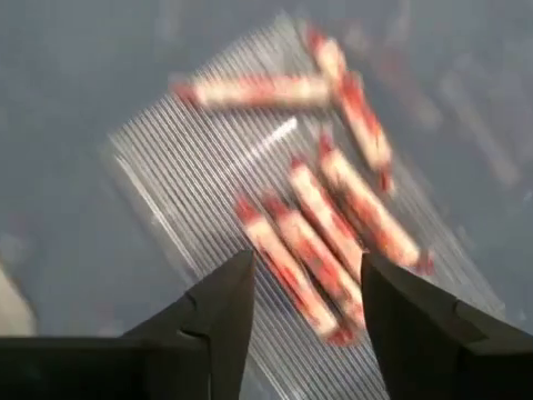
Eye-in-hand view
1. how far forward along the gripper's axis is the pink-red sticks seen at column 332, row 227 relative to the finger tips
6.3 centimetres
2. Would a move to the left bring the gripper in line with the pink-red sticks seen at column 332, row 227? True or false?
false
